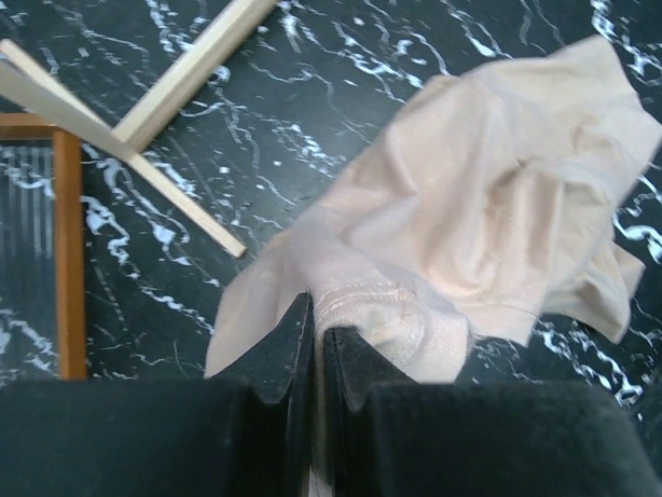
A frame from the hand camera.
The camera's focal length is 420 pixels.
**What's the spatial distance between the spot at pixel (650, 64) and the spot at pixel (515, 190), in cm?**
23.2 cm

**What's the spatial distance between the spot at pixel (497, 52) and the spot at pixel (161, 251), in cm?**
37.1 cm

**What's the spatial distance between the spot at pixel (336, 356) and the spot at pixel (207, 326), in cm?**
31.8 cm

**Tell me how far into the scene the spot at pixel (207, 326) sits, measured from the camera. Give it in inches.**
15.1 in

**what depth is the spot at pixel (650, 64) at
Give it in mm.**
422 mm

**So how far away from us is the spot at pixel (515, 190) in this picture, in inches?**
13.4 in

